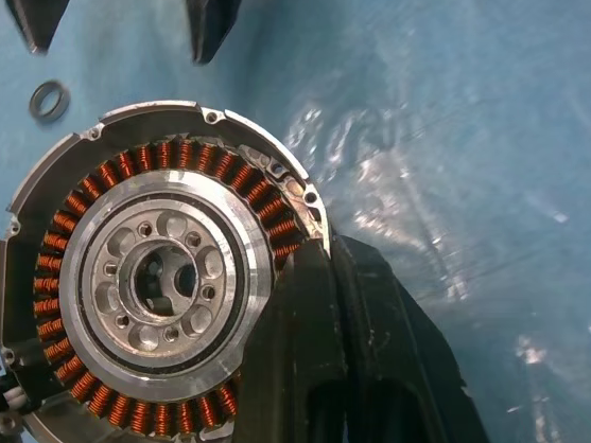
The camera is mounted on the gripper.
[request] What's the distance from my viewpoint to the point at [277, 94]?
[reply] Estimated at 14.4 cm.
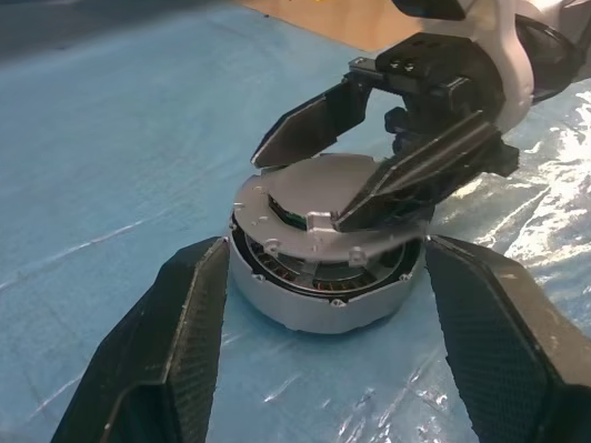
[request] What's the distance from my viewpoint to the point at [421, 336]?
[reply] Estimated at 20.7 cm.
